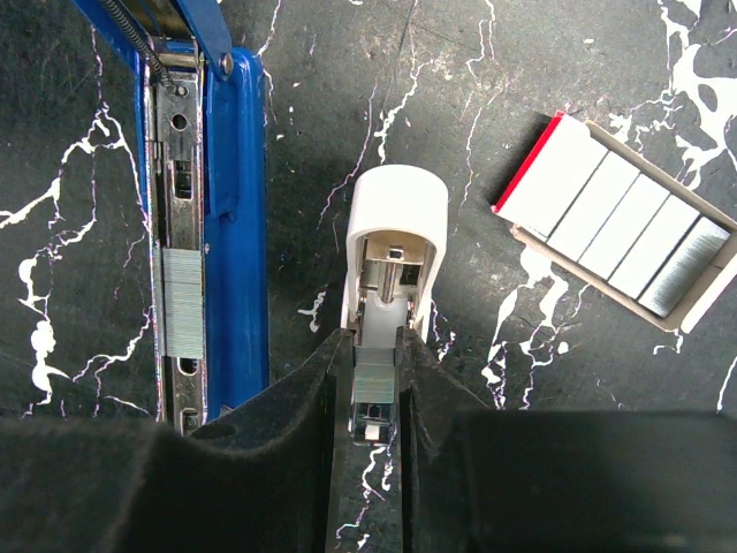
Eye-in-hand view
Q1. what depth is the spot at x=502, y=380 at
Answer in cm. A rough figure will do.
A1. around 18 centimeters

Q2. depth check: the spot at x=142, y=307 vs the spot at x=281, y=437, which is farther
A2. the spot at x=142, y=307

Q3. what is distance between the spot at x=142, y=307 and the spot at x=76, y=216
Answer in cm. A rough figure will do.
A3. around 4 centimeters

